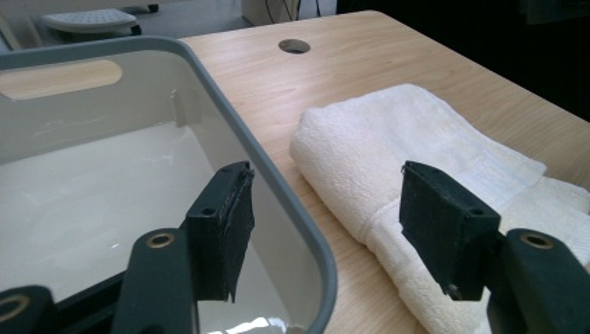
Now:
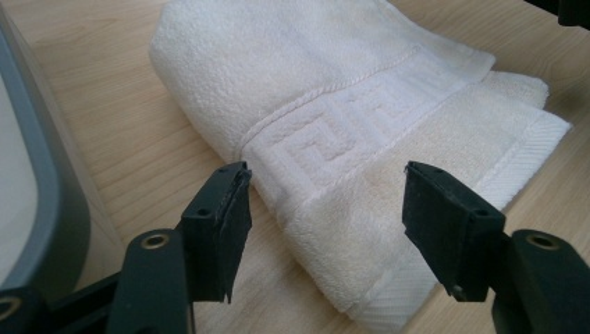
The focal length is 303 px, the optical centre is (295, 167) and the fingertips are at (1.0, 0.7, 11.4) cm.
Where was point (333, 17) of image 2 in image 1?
[420, 125]
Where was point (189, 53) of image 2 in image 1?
[330, 149]
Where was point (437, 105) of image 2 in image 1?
[506, 203]
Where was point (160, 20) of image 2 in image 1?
[304, 121]
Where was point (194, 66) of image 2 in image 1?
[333, 159]
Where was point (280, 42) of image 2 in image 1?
[392, 147]
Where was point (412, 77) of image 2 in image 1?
[483, 178]
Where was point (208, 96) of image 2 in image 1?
[344, 182]
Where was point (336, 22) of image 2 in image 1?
[422, 130]
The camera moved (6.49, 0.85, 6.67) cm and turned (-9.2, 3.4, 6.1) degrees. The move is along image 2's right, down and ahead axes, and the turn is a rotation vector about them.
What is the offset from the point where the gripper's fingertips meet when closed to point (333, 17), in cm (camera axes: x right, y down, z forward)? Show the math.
Match in image 1: (420, 125)
Lens distortion: small
Without the rotation = (420, 125) rotated by (9.2, -3.4, -6.1) degrees = (396, 63)
Parallax in x = 396 - 333 = 63 px
Pixels from centre = 396 - 295 = 101 px
Depth = (focal length * move right - pixels from centre * move ahead) / parallax = (303 * 6.49 - 101 * 6.67) / 63 = (1966.47 - 673.67) / 63 = 1292.8 / 63 = 20.5 cm
Right of the camera = (x - centre x) * depth / focal length = (333 - 295) * 20.5 / 303 = 2.6 cm
Down from the camera = (y - centre y) * depth / focal length = (17 - 167) * 20.5 / 303 = -10.1 cm
From the fingertips = (right, down, depth) - fingertips = (2.6, -10.1, 20.5) - (1.0, 0.7, 11.4) = (1.6, -10.8, 9.1) cm
Between the fingers? no
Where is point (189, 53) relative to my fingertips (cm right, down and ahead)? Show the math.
Match in image 1: (330, 149)
Lens distortion: small
Without the rotation = (330, 149) rotated by (9.2, -3.4, -6.1) degrees = (308, 97)
Parallax in x = 308 - 189 = 119 px
Pixels from centre = 308 - 295 = 13 px
Depth = (focal length * move right - pixels from centre * move ahead) / parallax = (303 * 6.49 - 13 * 6.67) / 119 = (1966.47 - 86.71) / 119 = 1879.76 / 119 = 15.8 cm
Right of the camera = (x - centre x) * depth / focal length = (189 - 295) * 15.8 / 303 = -5.5 cm
Down from the camera = (y - centre y) * depth / focal length = (53 - 167) * 15.8 / 303 = -5.9 cm
From the fingertips = (right, down, depth) - fingertips = (-5.5, -5.9, 15.8) - (1.0, 0.7, 11.4) = (-6.5, -6.6, 4.4) cm
Between the fingers? no
